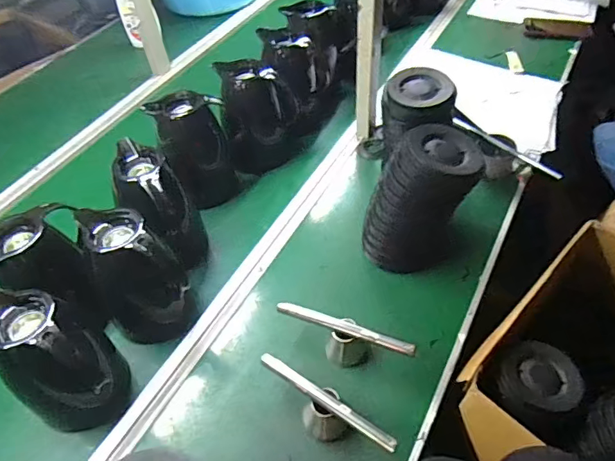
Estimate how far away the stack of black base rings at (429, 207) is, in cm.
75.7
